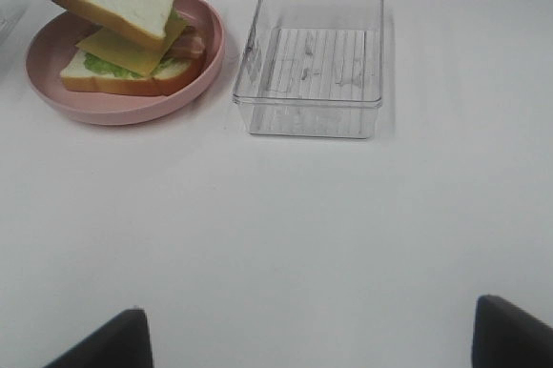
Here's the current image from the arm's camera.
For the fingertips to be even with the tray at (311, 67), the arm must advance 43 centimetres.
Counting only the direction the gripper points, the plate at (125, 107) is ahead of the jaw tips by 38 centimetres.
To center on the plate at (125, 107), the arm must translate left.
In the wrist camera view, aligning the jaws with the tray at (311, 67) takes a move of 2 centimetres right and 3 centimetres up.
